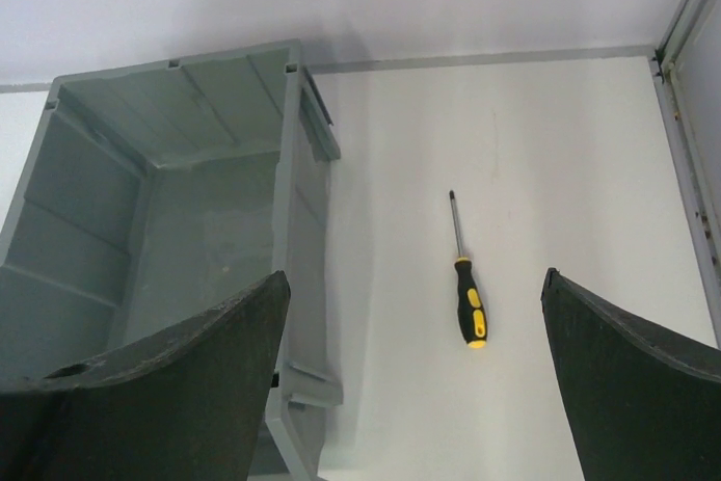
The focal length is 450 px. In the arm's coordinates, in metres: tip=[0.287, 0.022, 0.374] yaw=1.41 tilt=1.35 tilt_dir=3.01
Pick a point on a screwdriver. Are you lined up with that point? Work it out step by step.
Screwdriver: at (472, 310)
Going straight down, the gripper lands at: (458, 397)
Gap right in the image: about 0.020 m
Gap up in the image: about 0.085 m
Image right, in the arm's axes = (cos(yaw), sin(yaw)) = (cos(1.41), sin(1.41)) = (0.160, 0.987)
Image up, in the arm's axes = (-sin(yaw), cos(yaw)) = (-0.987, 0.160)
Move = gap right * image right + gap up * image up = 0.020 * (0.160, 0.987) + 0.085 * (-0.987, 0.160) = (-0.081, 0.033) m
Goal = tip + move = (0.287, 0.022) + (-0.081, 0.033) = (0.206, 0.055) m
Length of the move = sqrt((-0.081)^2 + 0.033^2) = 0.087 m
Lined up (within 0.02 m)? 0.087 >= 0.02, so no
